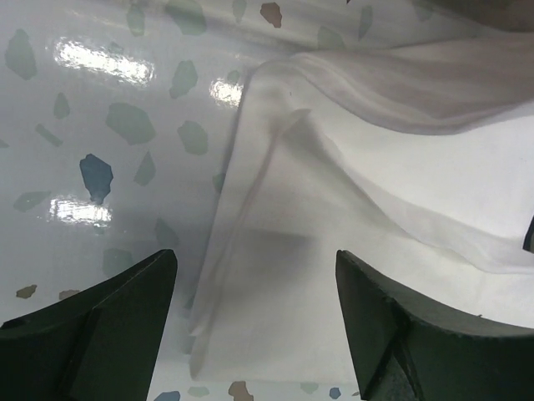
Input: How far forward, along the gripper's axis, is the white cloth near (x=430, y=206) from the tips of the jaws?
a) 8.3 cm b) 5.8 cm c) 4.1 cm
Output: c)
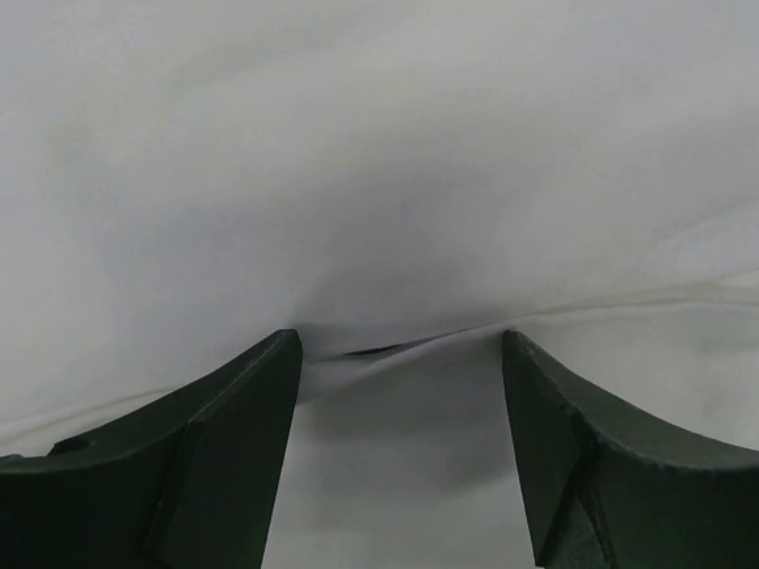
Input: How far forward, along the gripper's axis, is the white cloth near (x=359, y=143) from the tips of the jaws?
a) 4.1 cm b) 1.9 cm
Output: a)
